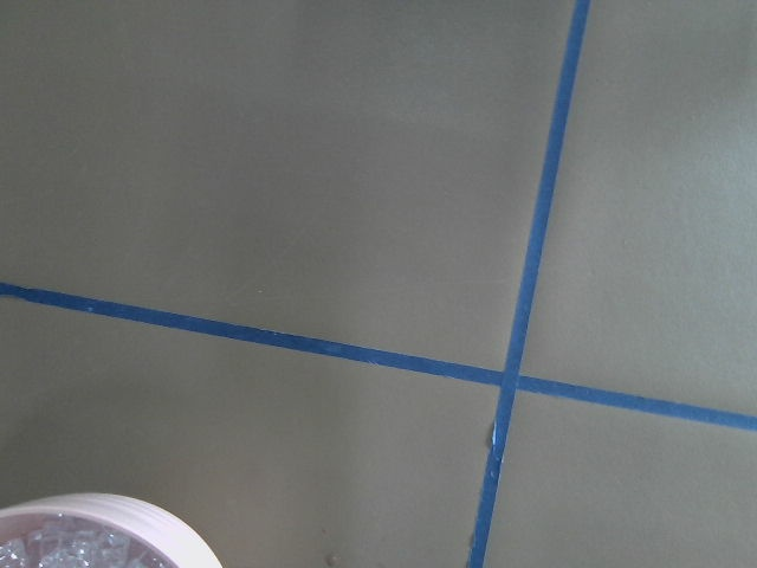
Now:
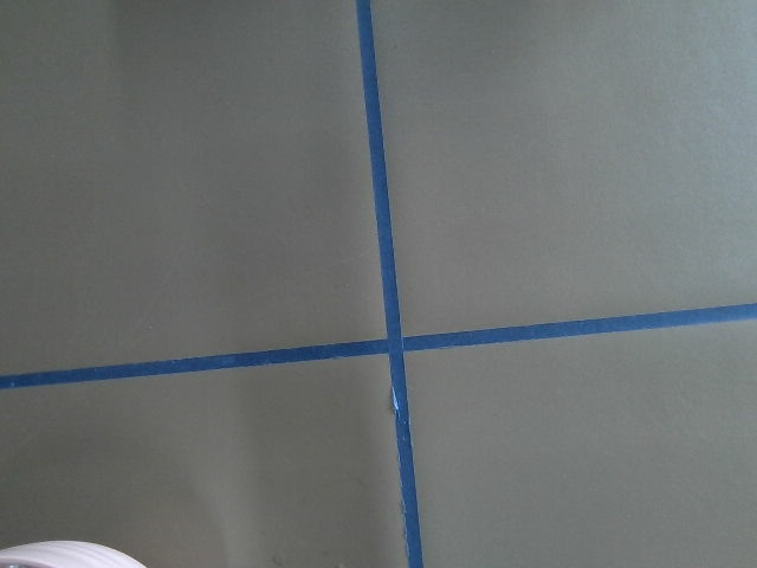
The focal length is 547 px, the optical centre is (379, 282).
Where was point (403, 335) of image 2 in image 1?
[521, 373]
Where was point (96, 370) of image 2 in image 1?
[188, 320]
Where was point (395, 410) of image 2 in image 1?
[491, 444]
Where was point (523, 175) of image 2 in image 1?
[685, 249]
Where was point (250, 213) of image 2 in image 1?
[397, 203]
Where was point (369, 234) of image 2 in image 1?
[515, 262]
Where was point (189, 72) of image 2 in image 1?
[373, 34]
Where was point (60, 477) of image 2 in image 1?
[120, 420]
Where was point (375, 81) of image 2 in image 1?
[566, 106]
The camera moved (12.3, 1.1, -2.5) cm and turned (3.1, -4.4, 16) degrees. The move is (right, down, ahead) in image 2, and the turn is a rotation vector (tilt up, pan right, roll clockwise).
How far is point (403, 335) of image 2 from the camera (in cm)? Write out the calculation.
Same point in image 1: (521, 373)
Lens distortion: small
Without the rotation = (521, 373) rotated by (-3.1, 4.4, -16) degrees = (592, 356)
Disparity in x = 592 - 403 = 189 px
Pixels from centre = 592 - 379 = 213 px
Depth = (focal length × move right - pixels from centre × move ahead) / disparity = (547 × 12.3 - 213 × (-2.5)) / 189 = (6728.1 - (-532.5)) / 189 = 7260.6 / 189 = 38.4 cm
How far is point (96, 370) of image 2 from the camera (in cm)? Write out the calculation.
Same point in image 1: (188, 320)
Lens distortion: small
Without the rotation = (188, 320) rotated by (-3.1, 4.4, -16) degrees = (254, 393)
Disparity in x = 254 - 96 = 158 px
Pixels from centre = 254 - 379 = -125 px
Depth = (focal length × move right - pixels from centre × move ahead) / disparity = (547 × 12.3 - (-125) × (-2.5)) / 158 = (6728.1 - 312.5) / 158 = 6415.6 / 158 = 40.6 cm
